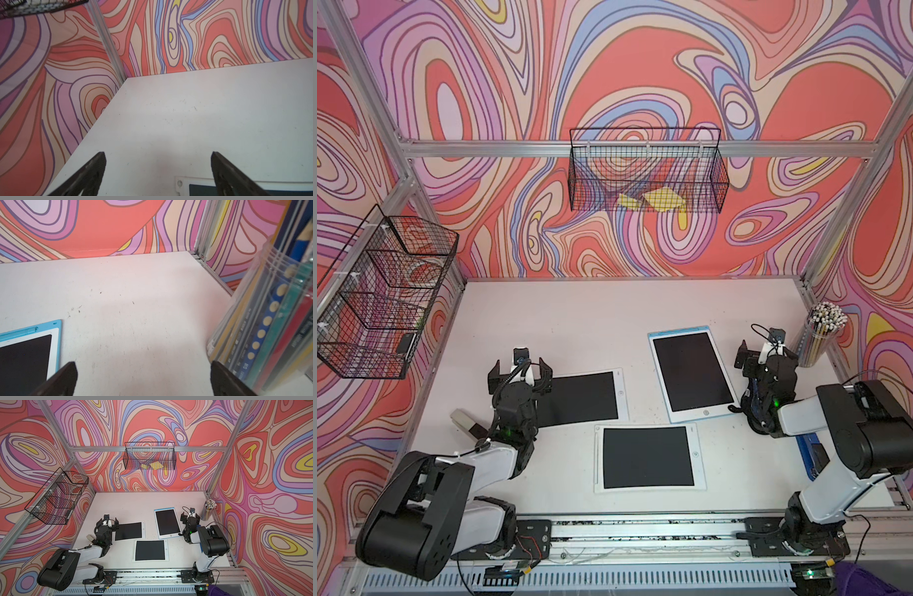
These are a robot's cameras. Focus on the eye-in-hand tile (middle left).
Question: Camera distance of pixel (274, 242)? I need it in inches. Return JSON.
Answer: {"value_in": 4.5}

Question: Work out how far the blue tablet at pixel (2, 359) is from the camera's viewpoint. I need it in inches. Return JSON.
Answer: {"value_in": 6.7}

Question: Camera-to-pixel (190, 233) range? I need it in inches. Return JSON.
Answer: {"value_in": 17.5}

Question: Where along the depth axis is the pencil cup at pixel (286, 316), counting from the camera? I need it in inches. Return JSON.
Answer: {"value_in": 4.6}

